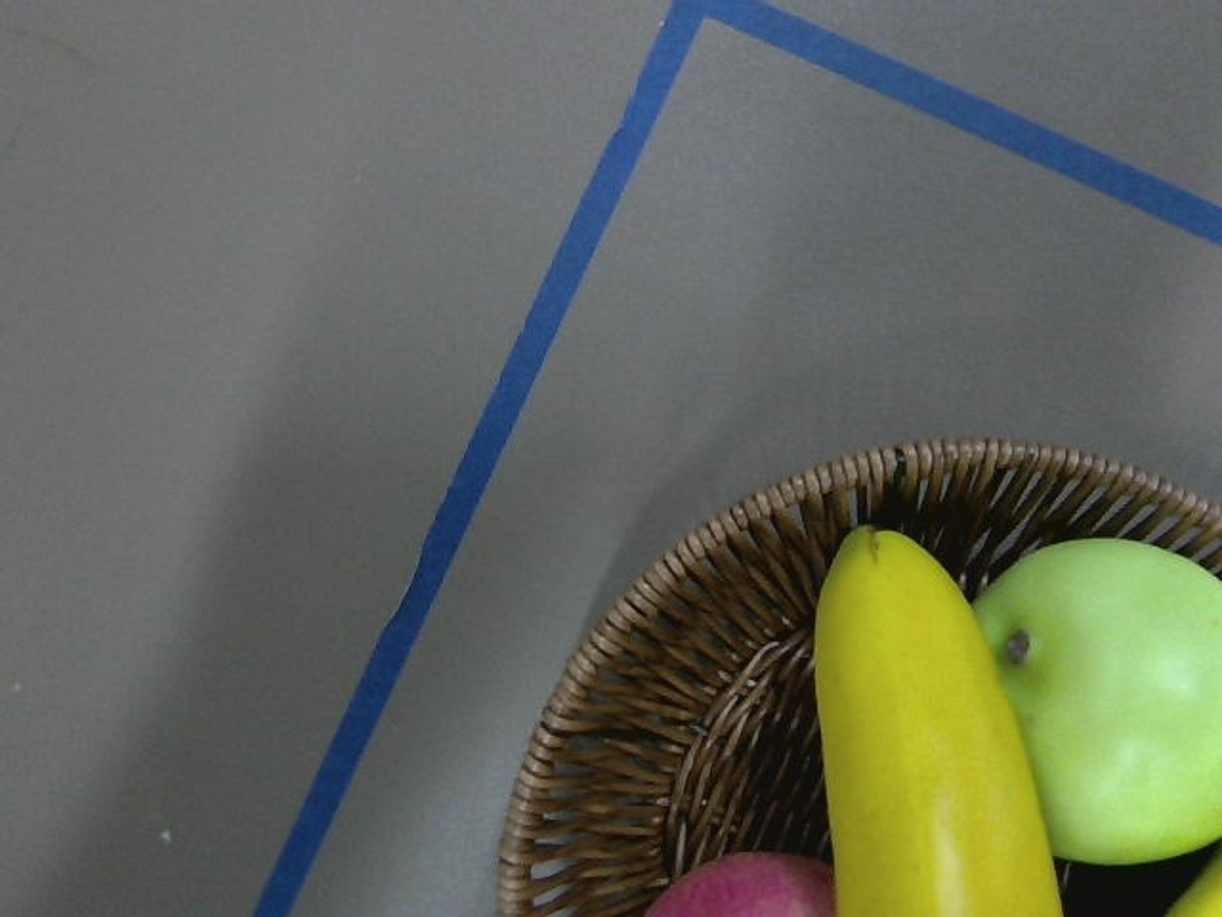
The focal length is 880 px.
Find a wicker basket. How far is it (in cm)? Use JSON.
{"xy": [673, 755], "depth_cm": 24.1}
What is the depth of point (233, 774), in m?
0.27
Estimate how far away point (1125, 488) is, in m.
0.21
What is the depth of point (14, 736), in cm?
27.0
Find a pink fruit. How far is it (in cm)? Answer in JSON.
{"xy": [739, 883], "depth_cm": 19.6}
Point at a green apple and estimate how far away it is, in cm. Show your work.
Position in the image: (1100, 625)
Opposite edges: (1097, 539), (1097, 862)
Size in pixels = 862 - 539 = 323 px
True size ~ 6.8 cm
Distance from the camera = focal length * true size / size in pixels = 880 * 6.8 / 323 = 18.5 cm
